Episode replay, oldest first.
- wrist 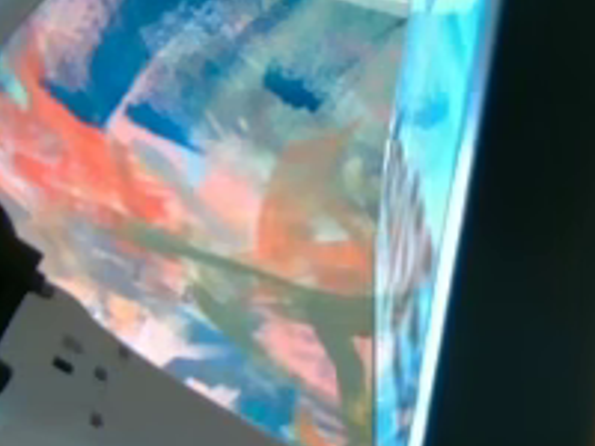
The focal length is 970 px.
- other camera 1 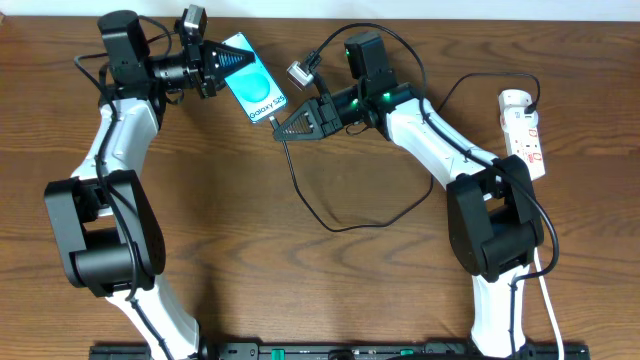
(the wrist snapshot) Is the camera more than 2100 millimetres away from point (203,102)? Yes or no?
No
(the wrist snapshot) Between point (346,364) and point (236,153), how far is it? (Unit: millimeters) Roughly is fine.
371 millimetres
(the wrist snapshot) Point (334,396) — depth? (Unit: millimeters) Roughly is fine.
1335 millimetres
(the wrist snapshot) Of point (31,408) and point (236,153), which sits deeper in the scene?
Point (236,153)
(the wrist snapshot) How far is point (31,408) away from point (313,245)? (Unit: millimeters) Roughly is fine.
800 millimetres
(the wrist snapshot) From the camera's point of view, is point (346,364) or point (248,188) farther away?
Point (346,364)
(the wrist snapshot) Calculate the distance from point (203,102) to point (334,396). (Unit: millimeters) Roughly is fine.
507 millimetres
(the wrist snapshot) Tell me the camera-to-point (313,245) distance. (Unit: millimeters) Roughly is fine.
1135 millimetres
